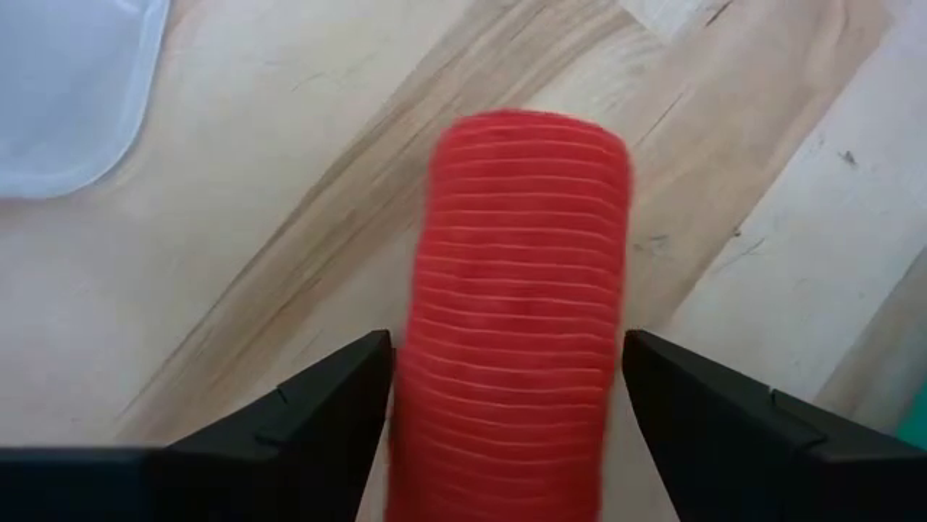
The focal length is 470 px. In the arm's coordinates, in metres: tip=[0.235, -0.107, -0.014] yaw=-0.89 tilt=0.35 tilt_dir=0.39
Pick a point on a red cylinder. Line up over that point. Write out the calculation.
Red cylinder: pixel (516, 303)
Where the gripper would land: (511, 347)
Gap right in the picture ~ -0.003 m
Gap up in the picture ~ 0.012 m
Picture right, in the arm's axes = (cos(yaw), sin(yaw)) = (cos(-0.89), sin(-0.89)) = (0.629, -0.777)
Picture up, in the arm's axes = (-sin(yaw), cos(yaw)) = (0.777, 0.629)
Move = gap right * picture right + gap up * picture up = -0.003 * (0.629, -0.777) + 0.012 * (0.777, 0.629) = (0.007, 0.010) m
New position = tip + move = (0.235, -0.107) + (0.007, 0.010) = (0.242, -0.097) m
Distance to move = sqrt(0.007**2 + 0.010**2) = 0.012 m
Lined up before moving (within 0.02 m)? 0.012 < 0.02, so yes
